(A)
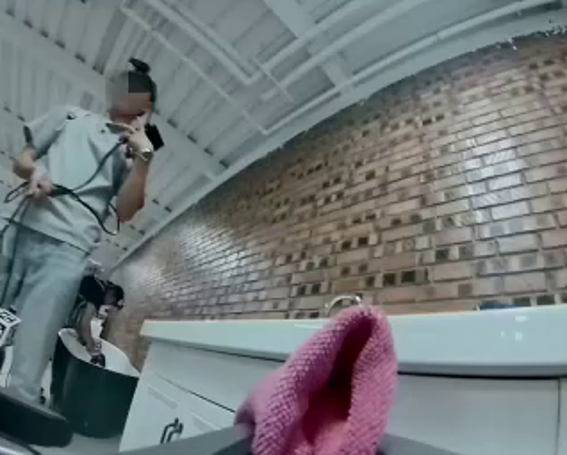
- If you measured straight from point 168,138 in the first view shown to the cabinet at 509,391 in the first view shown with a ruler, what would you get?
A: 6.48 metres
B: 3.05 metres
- B
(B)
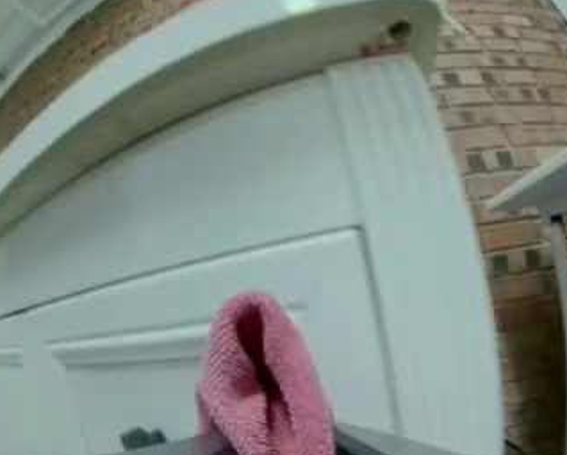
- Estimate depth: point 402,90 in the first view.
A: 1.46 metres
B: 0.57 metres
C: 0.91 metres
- A
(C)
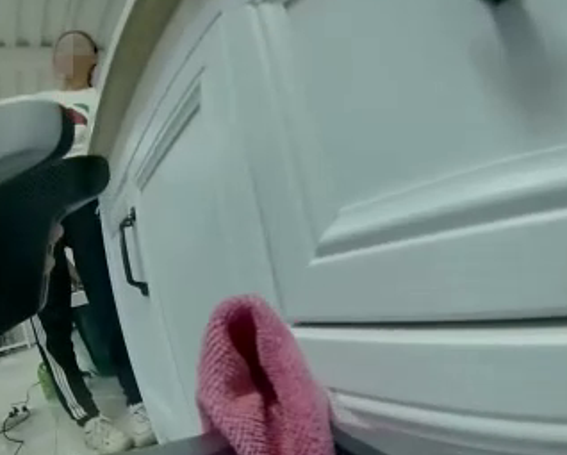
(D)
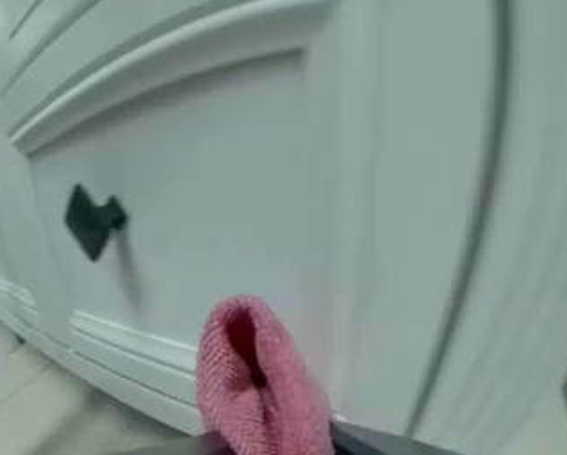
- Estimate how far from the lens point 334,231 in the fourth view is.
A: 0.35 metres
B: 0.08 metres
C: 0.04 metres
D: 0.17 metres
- B
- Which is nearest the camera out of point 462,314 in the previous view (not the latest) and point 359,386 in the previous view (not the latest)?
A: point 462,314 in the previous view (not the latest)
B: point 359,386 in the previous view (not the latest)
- A
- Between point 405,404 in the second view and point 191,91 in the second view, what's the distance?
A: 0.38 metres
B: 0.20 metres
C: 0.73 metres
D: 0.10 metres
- B
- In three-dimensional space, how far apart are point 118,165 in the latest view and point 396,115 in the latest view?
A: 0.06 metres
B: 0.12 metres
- B
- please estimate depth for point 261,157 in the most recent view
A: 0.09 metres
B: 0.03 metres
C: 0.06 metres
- A
